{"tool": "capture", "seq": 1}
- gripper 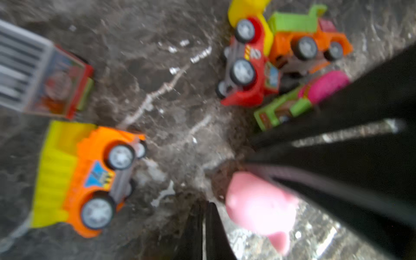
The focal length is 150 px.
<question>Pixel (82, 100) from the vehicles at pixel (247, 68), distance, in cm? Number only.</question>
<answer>8.9</answer>
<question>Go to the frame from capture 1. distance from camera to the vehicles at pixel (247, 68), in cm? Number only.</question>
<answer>7.4</answer>
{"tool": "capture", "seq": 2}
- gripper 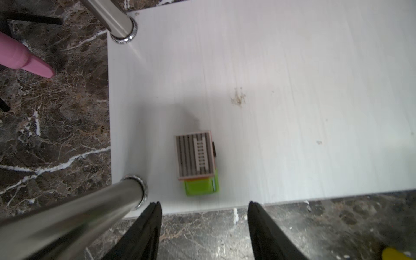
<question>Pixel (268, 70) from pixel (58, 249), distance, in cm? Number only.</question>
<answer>17.9</answer>
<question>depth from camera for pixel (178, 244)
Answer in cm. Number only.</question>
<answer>18.9</answer>
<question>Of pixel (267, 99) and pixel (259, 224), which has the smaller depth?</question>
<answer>pixel (259, 224)</answer>
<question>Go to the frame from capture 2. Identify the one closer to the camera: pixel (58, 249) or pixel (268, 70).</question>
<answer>pixel (58, 249)</answer>
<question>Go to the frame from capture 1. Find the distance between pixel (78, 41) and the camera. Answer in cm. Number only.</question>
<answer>8.7</answer>
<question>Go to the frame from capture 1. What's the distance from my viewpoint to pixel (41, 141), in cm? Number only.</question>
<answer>8.3</answer>
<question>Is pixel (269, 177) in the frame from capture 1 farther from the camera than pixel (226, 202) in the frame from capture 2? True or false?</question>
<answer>false</answer>
